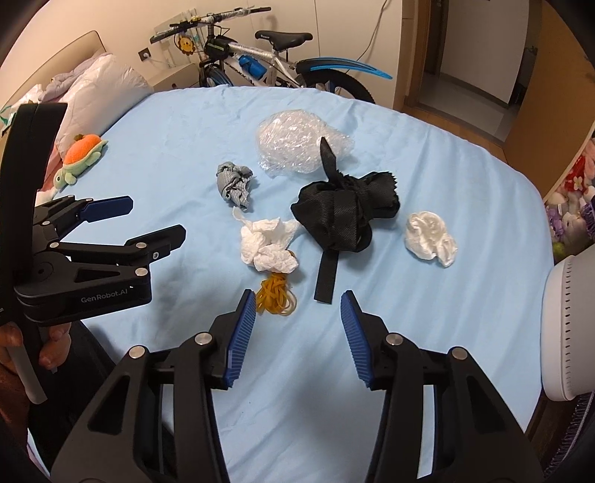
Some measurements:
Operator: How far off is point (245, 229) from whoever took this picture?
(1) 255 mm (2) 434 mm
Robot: 1
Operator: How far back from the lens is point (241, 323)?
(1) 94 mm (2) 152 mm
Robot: 1
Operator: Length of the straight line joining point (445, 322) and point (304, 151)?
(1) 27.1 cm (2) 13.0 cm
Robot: 1
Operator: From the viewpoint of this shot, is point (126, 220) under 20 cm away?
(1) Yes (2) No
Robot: 2
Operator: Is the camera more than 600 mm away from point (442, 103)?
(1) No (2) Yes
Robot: 2
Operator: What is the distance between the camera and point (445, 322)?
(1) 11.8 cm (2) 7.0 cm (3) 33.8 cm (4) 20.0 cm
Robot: 4
